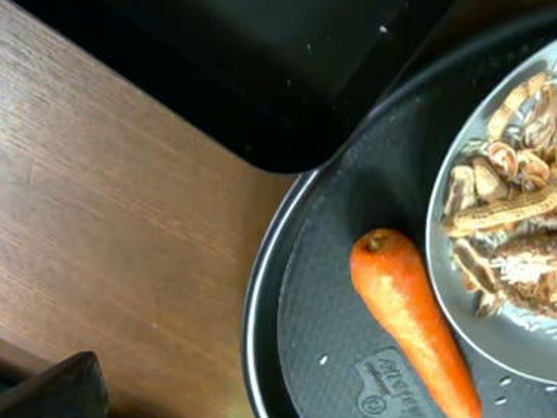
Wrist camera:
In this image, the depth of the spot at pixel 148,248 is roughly 25 centimetres.
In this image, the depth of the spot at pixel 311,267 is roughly 24 centimetres.
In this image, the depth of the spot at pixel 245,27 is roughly 19 centimetres.
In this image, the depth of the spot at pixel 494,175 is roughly 18 centimetres.
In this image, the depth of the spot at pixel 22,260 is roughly 27 centimetres.
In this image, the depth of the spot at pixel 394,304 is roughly 21 centimetres.
